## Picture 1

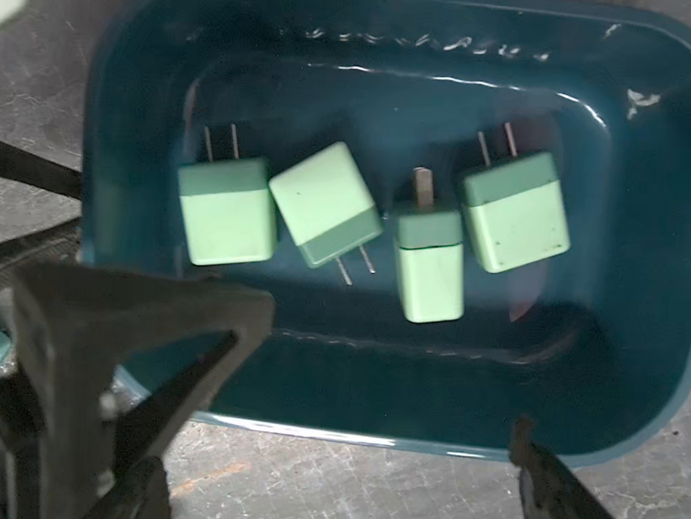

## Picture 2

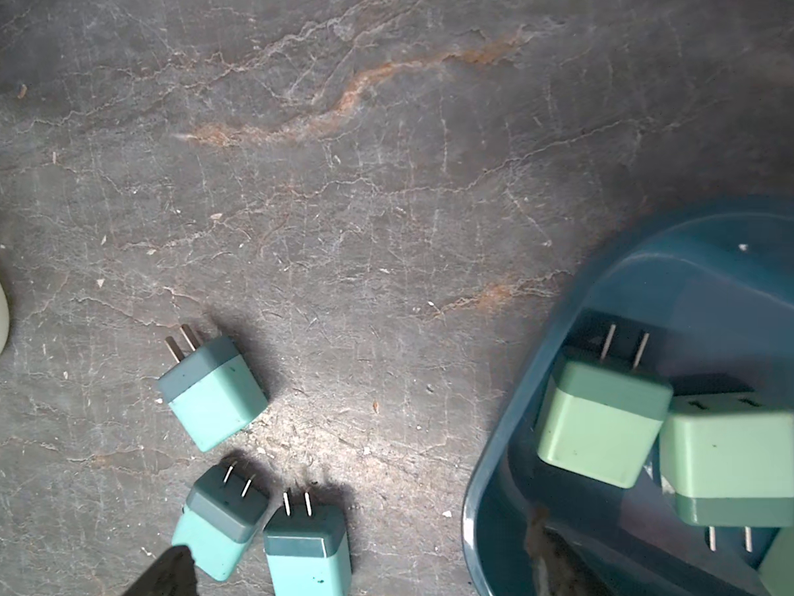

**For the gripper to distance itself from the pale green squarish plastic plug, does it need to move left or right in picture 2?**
left

